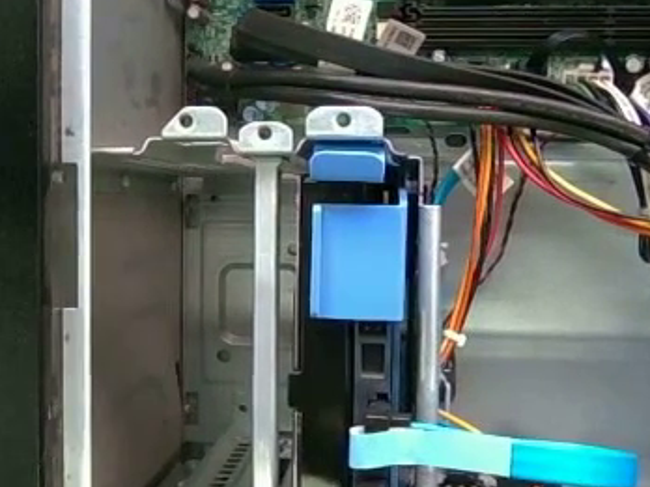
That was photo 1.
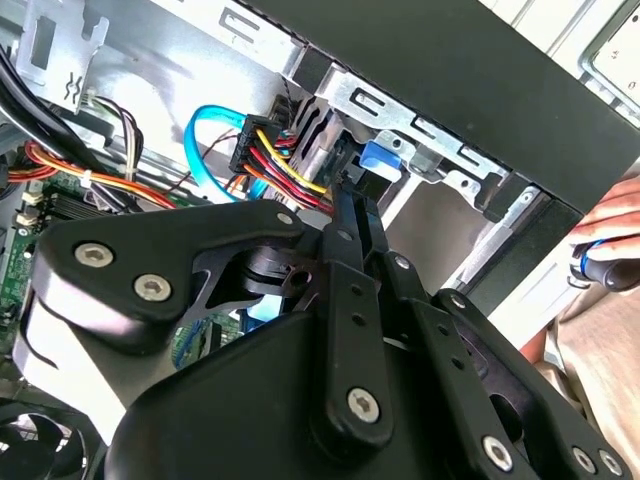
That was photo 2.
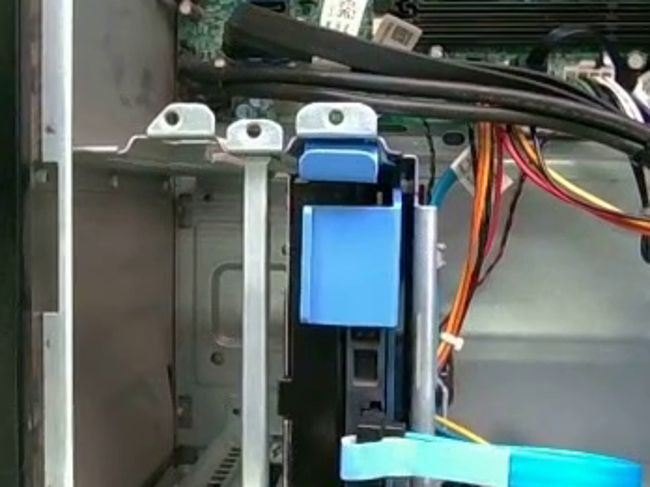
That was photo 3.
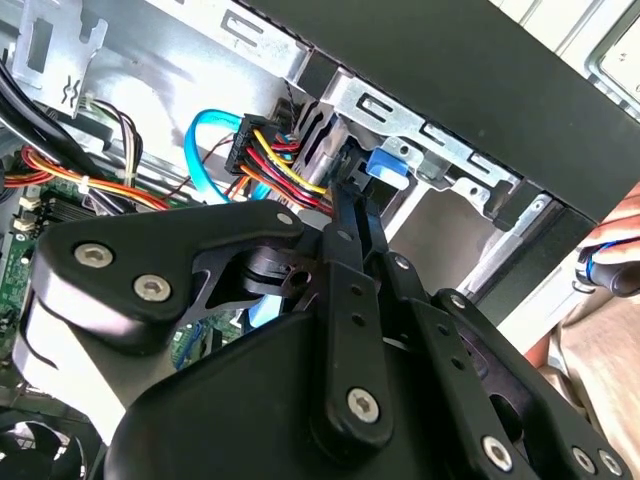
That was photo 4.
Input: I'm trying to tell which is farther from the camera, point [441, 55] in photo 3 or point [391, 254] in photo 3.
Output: point [441, 55] in photo 3
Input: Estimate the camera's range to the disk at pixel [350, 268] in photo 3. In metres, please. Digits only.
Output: 0.160
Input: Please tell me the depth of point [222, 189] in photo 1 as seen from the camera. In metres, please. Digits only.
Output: 0.326
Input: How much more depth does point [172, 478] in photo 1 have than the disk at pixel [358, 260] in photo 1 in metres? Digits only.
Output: 0.131
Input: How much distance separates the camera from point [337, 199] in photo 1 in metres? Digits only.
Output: 0.173
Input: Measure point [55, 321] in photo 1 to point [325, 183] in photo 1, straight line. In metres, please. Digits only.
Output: 0.068
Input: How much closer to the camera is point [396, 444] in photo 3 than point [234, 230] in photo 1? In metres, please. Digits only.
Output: 0.176
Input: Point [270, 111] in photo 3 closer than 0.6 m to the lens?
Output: Yes.
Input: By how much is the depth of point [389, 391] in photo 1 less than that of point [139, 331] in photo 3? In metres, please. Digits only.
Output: 0.097
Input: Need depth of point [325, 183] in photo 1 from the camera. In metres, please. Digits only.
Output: 0.173
